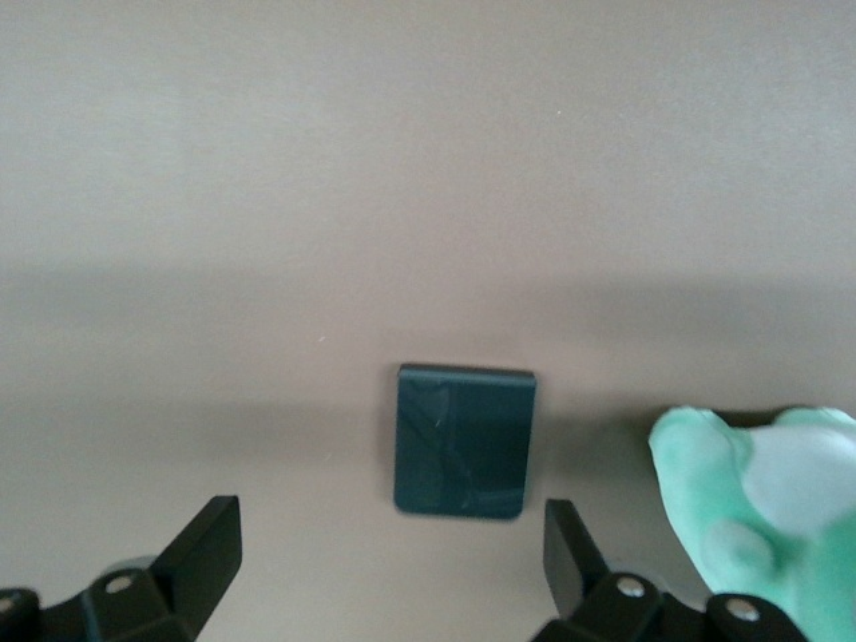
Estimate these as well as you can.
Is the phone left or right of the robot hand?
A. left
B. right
B

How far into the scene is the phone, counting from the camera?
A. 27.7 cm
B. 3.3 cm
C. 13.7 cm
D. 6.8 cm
A

